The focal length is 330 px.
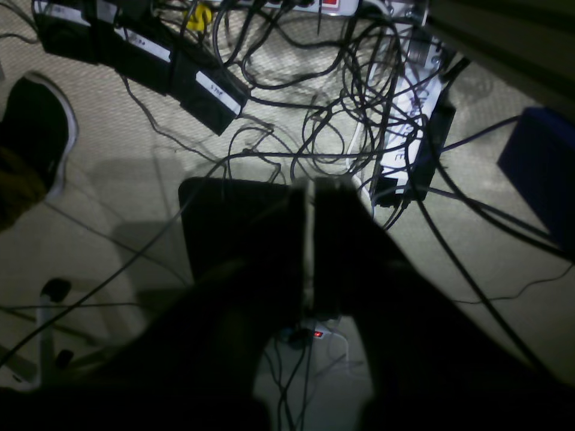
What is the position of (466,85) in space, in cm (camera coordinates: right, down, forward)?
(34.9, -25.4, 59.9)

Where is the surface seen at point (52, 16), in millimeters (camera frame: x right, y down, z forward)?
(-382, -326, 574)

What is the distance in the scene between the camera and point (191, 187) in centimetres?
78.1

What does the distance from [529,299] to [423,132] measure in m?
0.731

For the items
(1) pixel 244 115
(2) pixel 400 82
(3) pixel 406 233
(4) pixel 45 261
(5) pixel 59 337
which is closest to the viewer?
(2) pixel 400 82

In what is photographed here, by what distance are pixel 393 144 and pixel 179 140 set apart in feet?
1.459

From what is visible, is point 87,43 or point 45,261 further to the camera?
point 45,261

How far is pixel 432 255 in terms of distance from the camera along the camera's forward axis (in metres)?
0.863

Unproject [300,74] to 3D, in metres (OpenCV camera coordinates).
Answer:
(0.026, -0.257, 0.596)

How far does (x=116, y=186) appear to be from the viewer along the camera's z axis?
810mm

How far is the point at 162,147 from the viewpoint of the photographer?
731 mm

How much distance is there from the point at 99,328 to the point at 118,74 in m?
0.920

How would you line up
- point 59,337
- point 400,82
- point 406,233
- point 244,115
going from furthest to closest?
point 59,337 > point 406,233 > point 244,115 > point 400,82

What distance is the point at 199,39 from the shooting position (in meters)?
0.570

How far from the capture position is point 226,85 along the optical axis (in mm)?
604

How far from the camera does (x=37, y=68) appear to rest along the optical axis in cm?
65.5

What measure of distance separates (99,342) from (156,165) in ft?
2.786

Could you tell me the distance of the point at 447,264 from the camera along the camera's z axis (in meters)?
0.877

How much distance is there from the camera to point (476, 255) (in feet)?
2.805

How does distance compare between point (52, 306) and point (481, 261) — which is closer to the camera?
point (481, 261)

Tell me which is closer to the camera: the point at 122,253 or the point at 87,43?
the point at 87,43

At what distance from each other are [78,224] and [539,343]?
148.5 cm

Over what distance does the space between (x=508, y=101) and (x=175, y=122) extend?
26.43 inches
